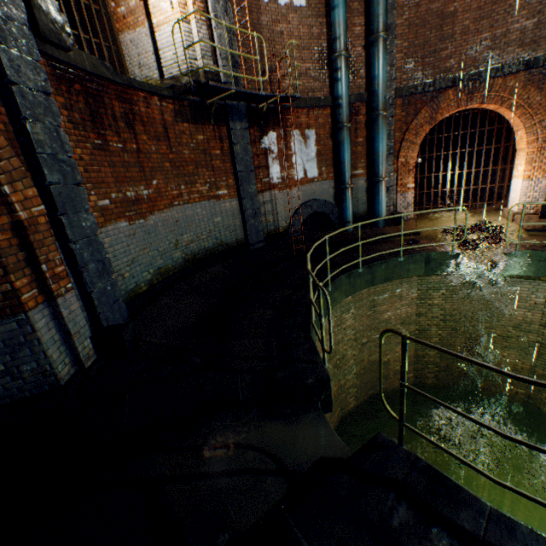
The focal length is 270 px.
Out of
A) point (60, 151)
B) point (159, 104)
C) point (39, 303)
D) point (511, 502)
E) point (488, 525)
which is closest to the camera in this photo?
point (488, 525)

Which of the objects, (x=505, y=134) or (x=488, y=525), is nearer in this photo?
(x=488, y=525)

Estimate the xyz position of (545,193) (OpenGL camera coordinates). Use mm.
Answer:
(8838, 2586, -8852)

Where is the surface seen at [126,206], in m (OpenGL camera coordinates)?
(-2.90, 1.33, -5.41)

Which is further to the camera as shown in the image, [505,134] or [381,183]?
[505,134]

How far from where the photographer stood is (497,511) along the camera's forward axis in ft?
6.82

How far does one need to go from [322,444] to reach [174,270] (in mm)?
5079

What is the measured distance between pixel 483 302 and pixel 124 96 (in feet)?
35.0

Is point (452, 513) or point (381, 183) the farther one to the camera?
point (381, 183)

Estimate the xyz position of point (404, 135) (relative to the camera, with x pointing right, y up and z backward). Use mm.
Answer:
(4741, 4956, -9820)

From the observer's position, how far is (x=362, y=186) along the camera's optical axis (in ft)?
34.7

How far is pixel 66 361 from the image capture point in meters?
3.75

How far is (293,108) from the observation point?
910 cm

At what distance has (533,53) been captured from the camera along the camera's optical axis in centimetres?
812

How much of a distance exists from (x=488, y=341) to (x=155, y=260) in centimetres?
998

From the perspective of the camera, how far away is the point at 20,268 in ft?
10.6

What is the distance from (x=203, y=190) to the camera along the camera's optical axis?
7.54 meters

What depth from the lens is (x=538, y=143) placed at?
8586 mm

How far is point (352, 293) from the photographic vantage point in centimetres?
750

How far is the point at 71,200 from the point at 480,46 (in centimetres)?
1217

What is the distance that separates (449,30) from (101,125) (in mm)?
10753

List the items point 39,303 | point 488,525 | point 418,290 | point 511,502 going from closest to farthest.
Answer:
point 488,525 → point 39,303 → point 418,290 → point 511,502

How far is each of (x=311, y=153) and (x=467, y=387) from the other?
9806mm
